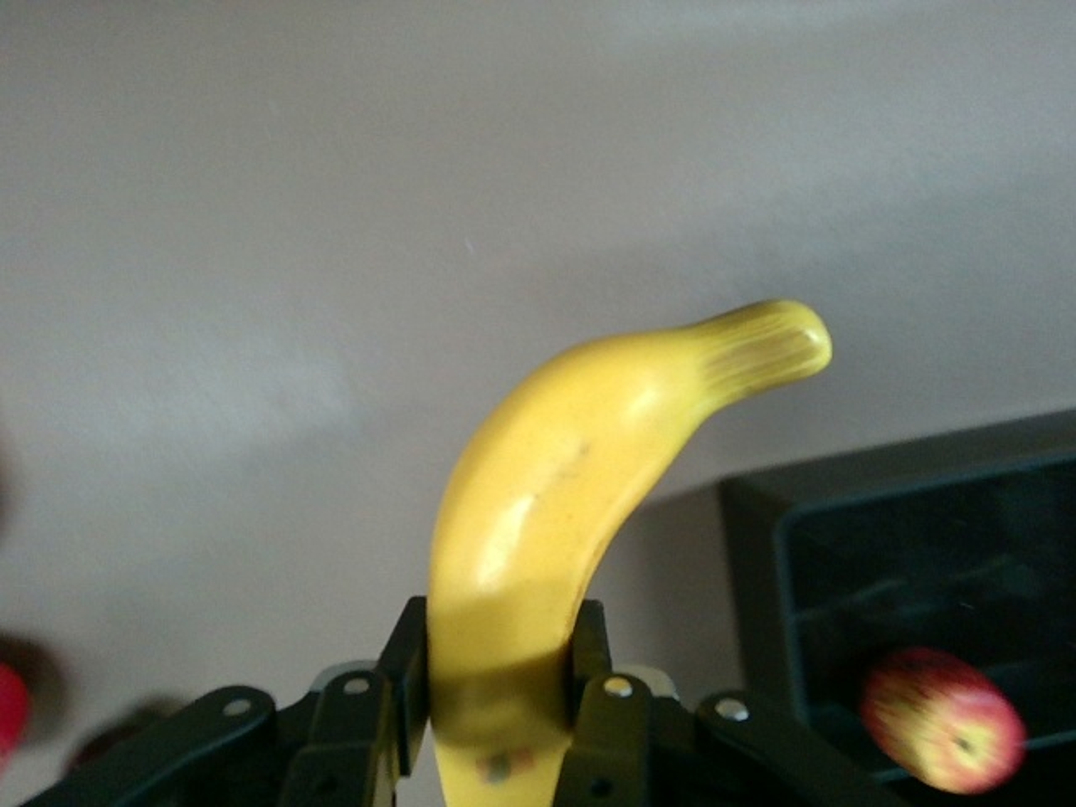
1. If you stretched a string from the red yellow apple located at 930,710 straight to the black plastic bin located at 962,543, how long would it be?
Roughly 11 cm.
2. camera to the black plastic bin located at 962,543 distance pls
Depth: 41 cm.
